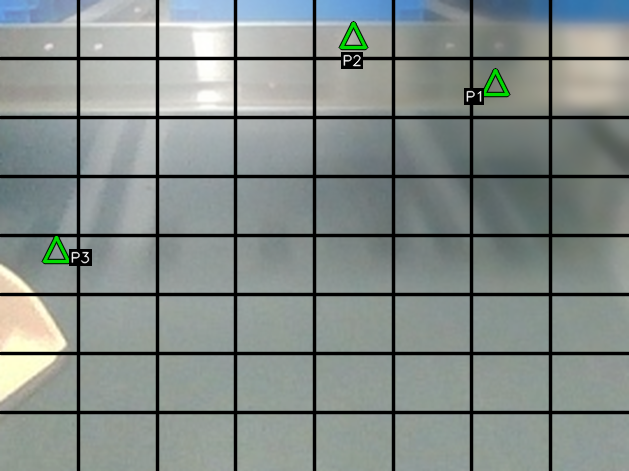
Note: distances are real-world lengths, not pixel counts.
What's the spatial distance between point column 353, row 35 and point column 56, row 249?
0.59 m

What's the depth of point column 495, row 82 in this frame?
Its depth is about 1.17 m.

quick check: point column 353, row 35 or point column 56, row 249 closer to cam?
Closer: point column 353, row 35

